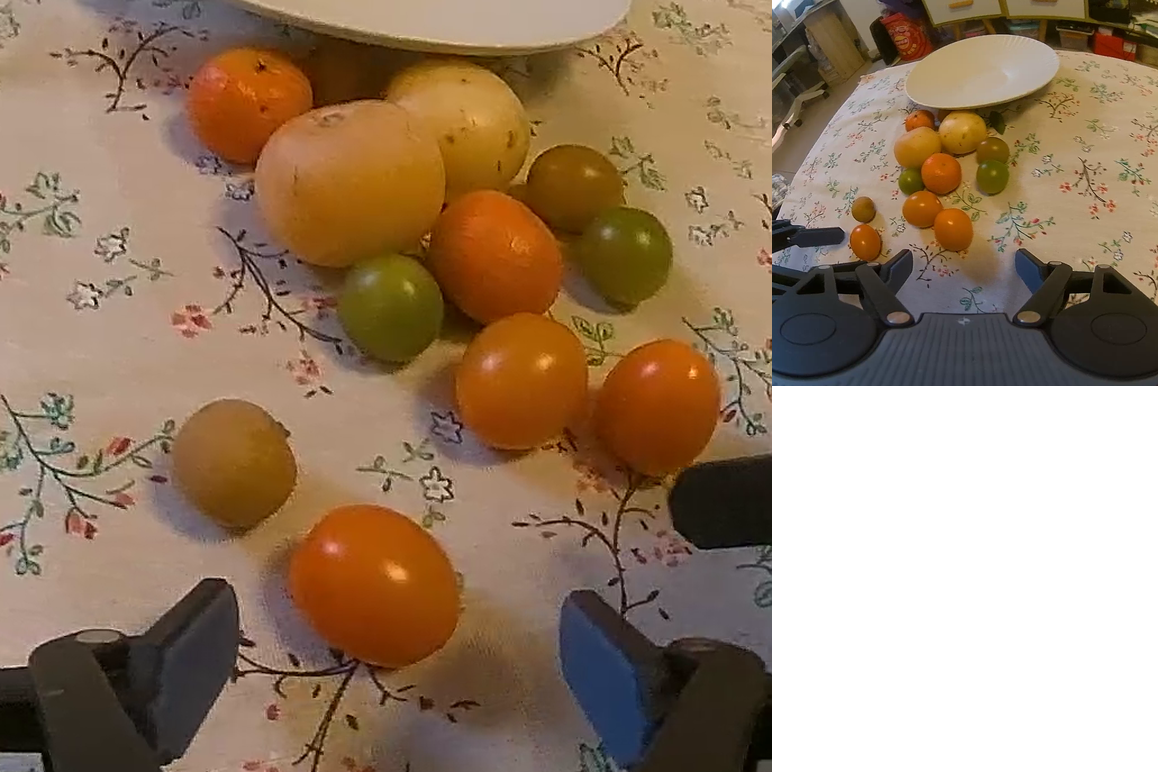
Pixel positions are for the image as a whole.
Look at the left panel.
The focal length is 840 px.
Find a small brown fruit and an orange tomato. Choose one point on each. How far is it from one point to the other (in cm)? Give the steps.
Small brown fruit: at (232, 459), depth ≈ 16.9 cm
Orange tomato: at (375, 582), depth ≈ 15.9 cm
Difference in the image plane ≈ 3.7 cm
Depth difference = 16.9 - 15.9 = 1.0 cm
Distance = √(difference in the image plane² + depth difference²) = √(3.7² + 1.0²) = 3.8 cm
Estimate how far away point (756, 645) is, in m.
0.197
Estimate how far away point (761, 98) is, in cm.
34.5
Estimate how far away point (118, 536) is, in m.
0.173
